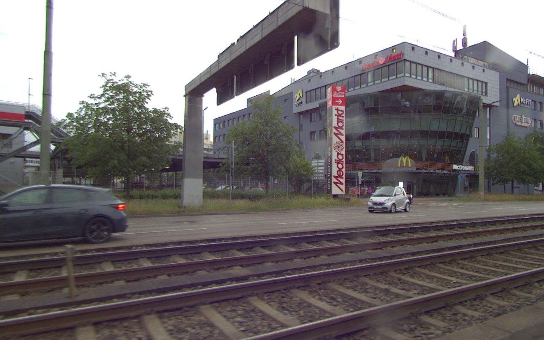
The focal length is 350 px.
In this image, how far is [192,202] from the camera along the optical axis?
19823 millimetres

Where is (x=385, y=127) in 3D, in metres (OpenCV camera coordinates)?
(17.41, -6.27, 54.56)

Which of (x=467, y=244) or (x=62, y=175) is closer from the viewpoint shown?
(x=467, y=244)

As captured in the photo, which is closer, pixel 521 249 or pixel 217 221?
pixel 521 249

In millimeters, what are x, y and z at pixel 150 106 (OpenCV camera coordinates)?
(-7617, -3806, 21409)

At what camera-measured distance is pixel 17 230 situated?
24.6 ft

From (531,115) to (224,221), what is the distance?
3184 inches

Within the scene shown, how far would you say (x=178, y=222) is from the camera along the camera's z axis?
12.5m

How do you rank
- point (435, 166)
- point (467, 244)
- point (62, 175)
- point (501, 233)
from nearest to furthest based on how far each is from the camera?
point (467, 244) < point (501, 233) < point (62, 175) < point (435, 166)

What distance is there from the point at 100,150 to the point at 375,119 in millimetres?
45340

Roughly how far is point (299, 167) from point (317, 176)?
136 inches

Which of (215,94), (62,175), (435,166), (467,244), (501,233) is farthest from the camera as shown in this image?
(435,166)

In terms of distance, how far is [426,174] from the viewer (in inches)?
2206

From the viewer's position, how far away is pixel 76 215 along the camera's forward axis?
8.16m

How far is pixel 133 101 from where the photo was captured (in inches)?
818

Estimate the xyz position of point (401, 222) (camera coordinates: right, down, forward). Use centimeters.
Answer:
(436, 171, 1192)

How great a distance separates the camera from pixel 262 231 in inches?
359

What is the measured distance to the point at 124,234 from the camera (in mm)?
8774

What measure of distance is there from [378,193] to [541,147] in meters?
39.5

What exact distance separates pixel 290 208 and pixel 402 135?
126ft

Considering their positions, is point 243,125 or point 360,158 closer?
point 243,125

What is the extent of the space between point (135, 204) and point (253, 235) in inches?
127

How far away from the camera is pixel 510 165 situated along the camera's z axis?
43562 millimetres
